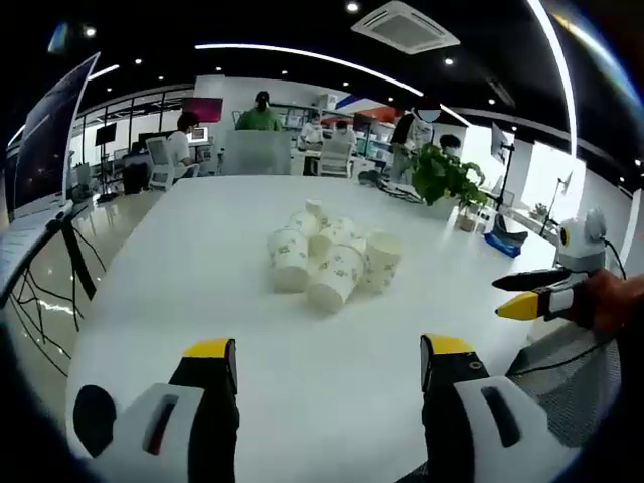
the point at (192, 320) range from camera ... 8.9 in
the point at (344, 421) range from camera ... 5.9 in
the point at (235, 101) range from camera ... 135.7 in
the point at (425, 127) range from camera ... 56.7 in
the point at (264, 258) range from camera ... 15.2 in
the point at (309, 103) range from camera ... 168.4 in
